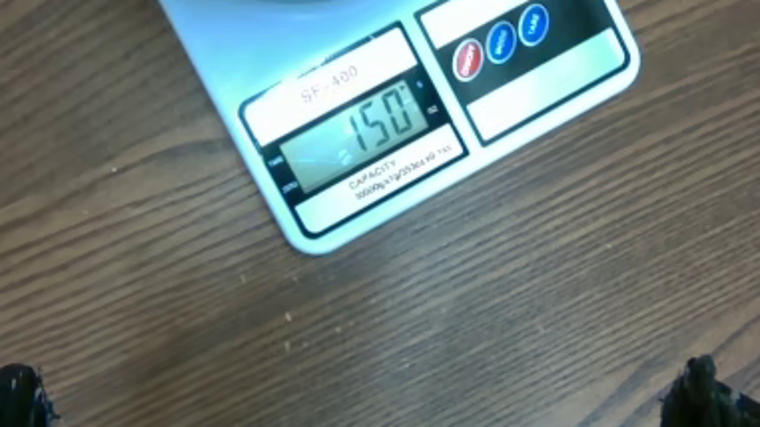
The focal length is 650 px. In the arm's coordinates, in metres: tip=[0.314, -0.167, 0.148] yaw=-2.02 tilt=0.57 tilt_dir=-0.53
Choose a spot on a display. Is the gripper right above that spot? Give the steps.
Display: at (378, 122)
Going straight down, the gripper lands at: (341, 309)
Error right in the picture ≈ 0.013 m
Error up in the picture ≈ 0.068 m
Picture right, in the arm's axes = (cos(yaw), sin(yaw)) = (cos(-2.02), sin(-2.02)) = (-0.434, -0.901)
Picture up, in the arm's axes = (-sin(yaw), cos(yaw)) = (0.901, -0.434)
Move = error right · picture right + error up · picture up = 0.013 · (-0.434, -0.901) + 0.068 · (0.901, -0.434) = (0.056, -0.041) m
New position = tip + move = (0.314, -0.167) + (0.056, -0.041) = (0.370, -0.208) m
Length of the move = √(0.056² + (-0.041)²) = 0.069 m
Lined up (within 0.02 m)? 0.069 ≥ 0.02, so no
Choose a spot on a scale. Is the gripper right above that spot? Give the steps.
Scale: at (395, 56)
Going straight down, the gripper lands at: (341, 309)
Error right in the picture ≈ 0.018 m
Error up in the picture ≈ 0.092 m
Picture right, in the arm's axes = (cos(yaw), sin(yaw)) = (cos(-2.02), sin(-2.02)) = (-0.434, -0.901)
Picture up, in the arm's axes = (-sin(yaw), cos(yaw)) = (0.901, -0.434)
Move = error right · picture right + error up · picture up = 0.018 · (-0.434, -0.901) + 0.092 · (0.901, -0.434) = (0.075, -0.056) m
New position = tip + move = (0.314, -0.167) + (0.075, -0.056) = (0.389, -0.223) m
Length of the move = √(0.075² + (-0.056)²) = 0.094 m
Lined up (within 0.02 m)? 0.094 ≥ 0.02, so no
